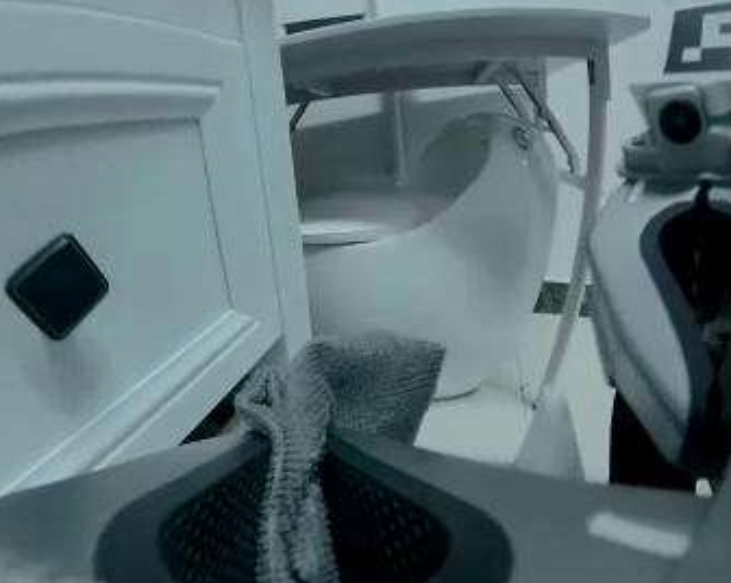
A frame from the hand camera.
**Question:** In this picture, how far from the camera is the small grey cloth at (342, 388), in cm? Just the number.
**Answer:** 12.5

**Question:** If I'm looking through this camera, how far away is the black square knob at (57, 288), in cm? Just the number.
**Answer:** 7.7

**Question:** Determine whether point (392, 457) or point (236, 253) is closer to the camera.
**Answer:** point (392, 457)

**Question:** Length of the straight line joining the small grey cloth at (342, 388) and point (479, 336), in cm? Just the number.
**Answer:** 59.4

